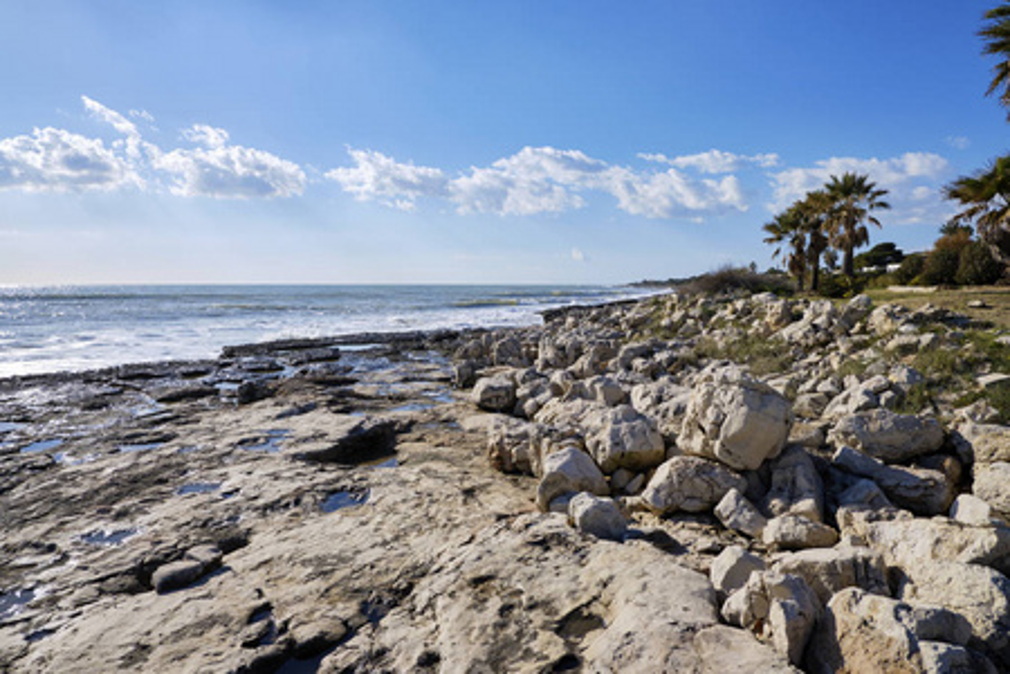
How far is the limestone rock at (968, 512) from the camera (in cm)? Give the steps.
Edge pixels: (949, 511), (992, 512)
Actual span ≈ 36.9 cm
Apparent span = √((992 - 949)² + (512 - 511)²) = 43 px
Focal length ≈ 520 px
Depth = focal length × actual span / apparent span = 520 × 36.9 / 43 = 446.2 cm
